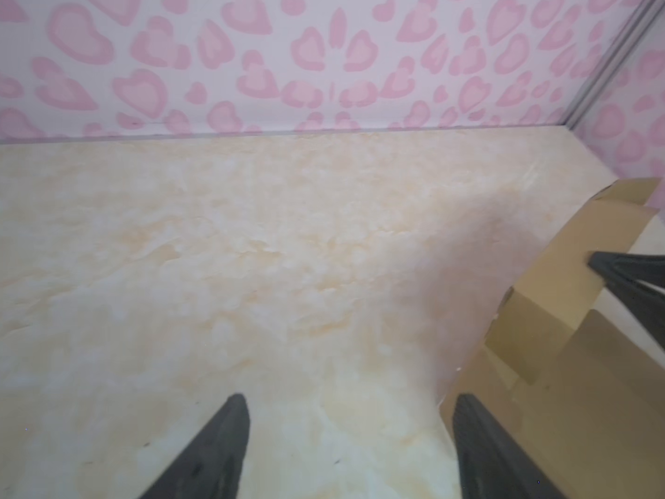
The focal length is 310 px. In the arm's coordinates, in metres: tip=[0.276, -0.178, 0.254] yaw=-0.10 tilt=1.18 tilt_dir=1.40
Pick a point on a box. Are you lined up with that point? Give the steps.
Box: at (594, 390)
Going straight down, the gripper lands at: (303, 487)
Gap right in the image ≈ 0.331 m
Gap up in the image ≈ 0.082 m
Image right, in the arm's axes = (cos(yaw), sin(yaw)) = (cos(-0.10), sin(-0.10)) = (0.995, -0.100)
Image up, in the arm's axes = (-sin(yaw), cos(yaw)) = (0.100, 0.995)
Move = gap right * image right + gap up * image up = 0.331 * (0.995, -0.100) + 0.082 * (0.100, 0.995) = (0.338, 0.048) m
Target = tip + move = (0.276, -0.178) + (0.338, 0.048) = (0.614, -0.130) m
Length of the move = sqrt(0.338^2 + 0.048^2) = 0.341 m
Lined up (within 0.02 m)? 0.341 >= 0.02, so no
